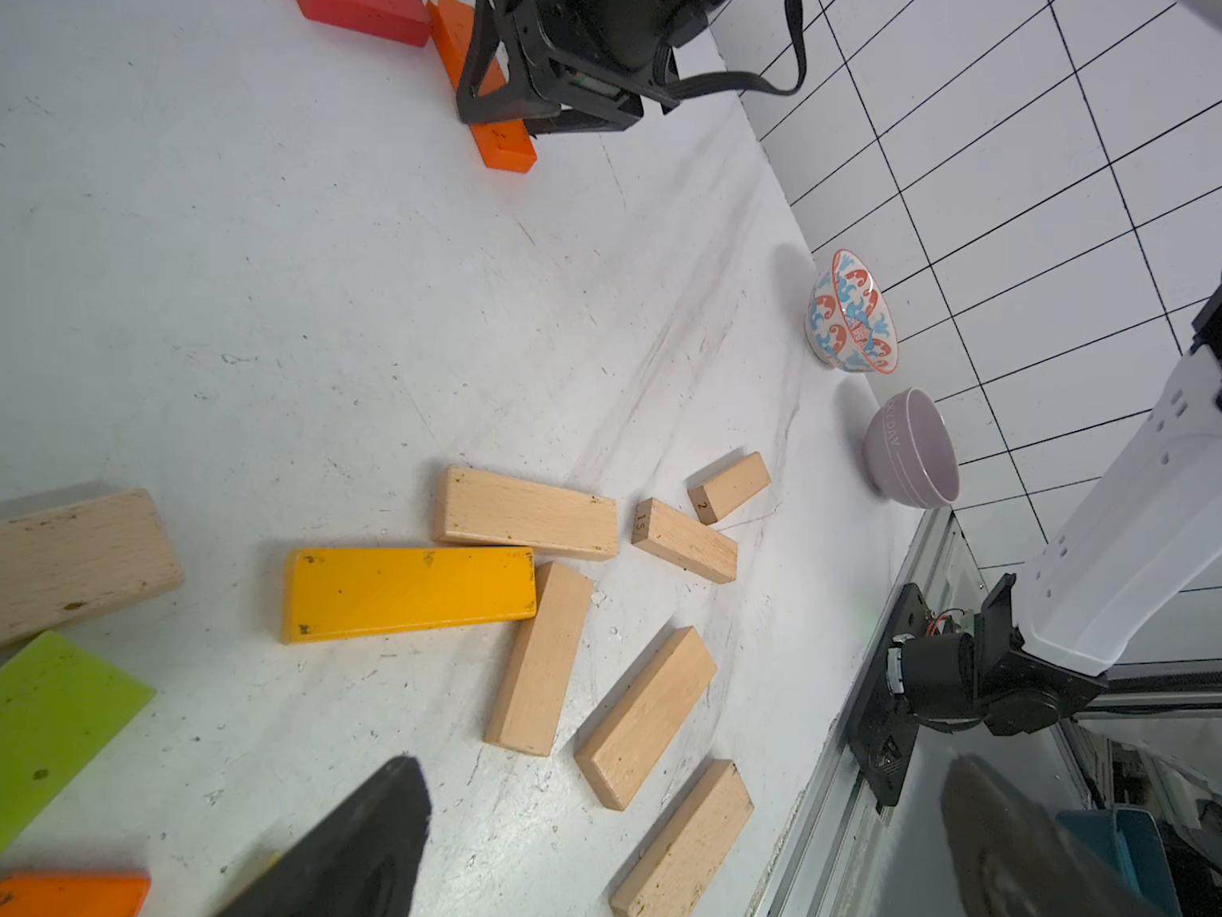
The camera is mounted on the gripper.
real length of the long natural-wood block at 621,754, in centimeters? Round it. Format: JSON
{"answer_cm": 9}

Give me the longest visible dimension of the yellow rectangular wooden block at 354,590. Answer in centimeters. Round it. Format: JSON
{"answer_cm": 9}

how far away is the long natural-wood block at 621,754 from the camera in this shot
Answer in centimeters. Round it. Format: JSON
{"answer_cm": 25}

Say which is nearer to the lens: the yellow rectangular wooden block at 354,590 or the green block at 82,703. Format: JSON
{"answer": "green block"}

